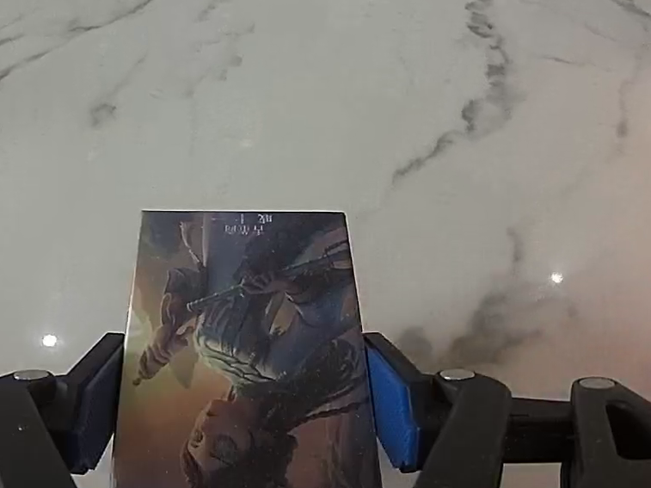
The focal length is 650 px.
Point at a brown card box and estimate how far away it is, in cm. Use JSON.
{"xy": [246, 410], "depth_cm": 12.3}
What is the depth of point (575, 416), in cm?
8.4
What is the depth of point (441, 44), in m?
0.353
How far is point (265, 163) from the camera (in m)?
0.280
